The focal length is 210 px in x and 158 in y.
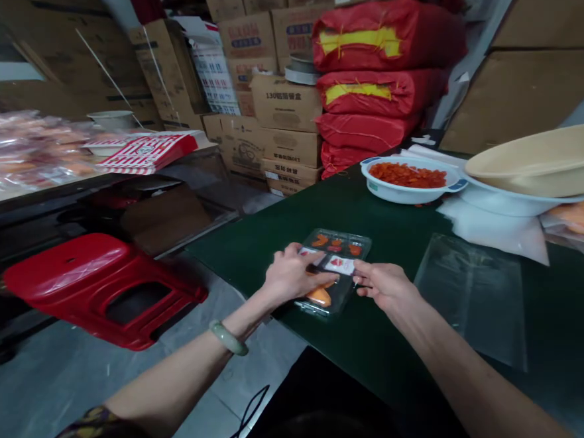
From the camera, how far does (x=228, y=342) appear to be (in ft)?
0.80

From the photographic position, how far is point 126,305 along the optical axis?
1.15 m

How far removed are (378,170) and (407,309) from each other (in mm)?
536

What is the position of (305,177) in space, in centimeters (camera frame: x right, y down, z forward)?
(10.4, -40.4, 150.1)

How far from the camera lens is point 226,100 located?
1.78 meters

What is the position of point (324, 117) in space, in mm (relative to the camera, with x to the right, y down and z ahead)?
(181, -739, 1106)

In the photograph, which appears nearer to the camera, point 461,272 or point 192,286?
point 461,272

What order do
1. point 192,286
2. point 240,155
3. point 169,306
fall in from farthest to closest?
point 240,155 → point 192,286 → point 169,306

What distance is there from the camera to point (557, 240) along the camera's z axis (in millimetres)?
390

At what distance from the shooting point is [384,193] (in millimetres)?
527

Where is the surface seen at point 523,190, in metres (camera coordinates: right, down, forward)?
(0.509, -0.084, 0.398)

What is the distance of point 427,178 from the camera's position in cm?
56.6

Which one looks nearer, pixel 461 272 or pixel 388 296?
pixel 388 296

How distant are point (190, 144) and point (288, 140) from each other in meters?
0.64

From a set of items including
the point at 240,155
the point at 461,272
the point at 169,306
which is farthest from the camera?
the point at 240,155

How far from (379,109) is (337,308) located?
1119 mm

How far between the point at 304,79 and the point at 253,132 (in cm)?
65.2

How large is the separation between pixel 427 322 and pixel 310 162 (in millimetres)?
1367

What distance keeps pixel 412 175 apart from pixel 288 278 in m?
0.55

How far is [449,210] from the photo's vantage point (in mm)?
494

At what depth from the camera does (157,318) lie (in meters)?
0.93

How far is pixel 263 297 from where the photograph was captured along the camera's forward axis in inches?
10.65

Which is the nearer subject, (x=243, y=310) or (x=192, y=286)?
(x=243, y=310)
